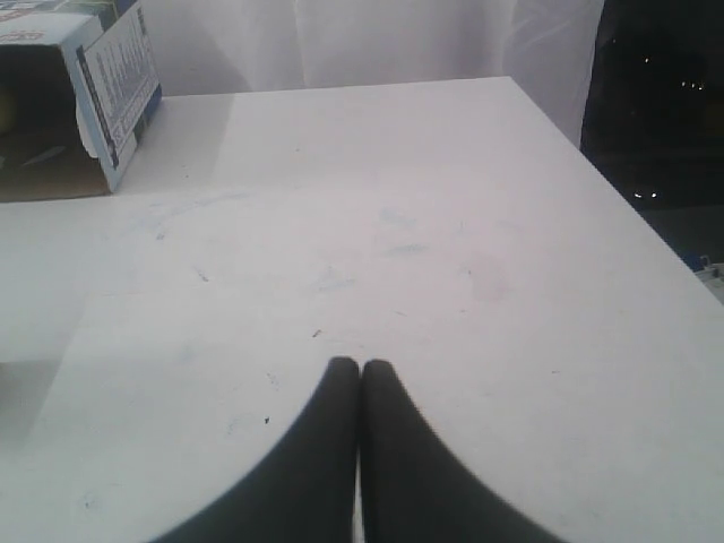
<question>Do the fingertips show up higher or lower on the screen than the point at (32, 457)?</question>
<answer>Higher.</answer>
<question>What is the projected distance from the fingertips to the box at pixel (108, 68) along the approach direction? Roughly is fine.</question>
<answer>36 cm.</answer>
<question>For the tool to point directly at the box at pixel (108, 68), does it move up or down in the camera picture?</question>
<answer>Up.</answer>
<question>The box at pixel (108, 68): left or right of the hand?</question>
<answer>Left.</answer>
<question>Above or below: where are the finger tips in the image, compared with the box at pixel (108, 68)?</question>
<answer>Below.</answer>
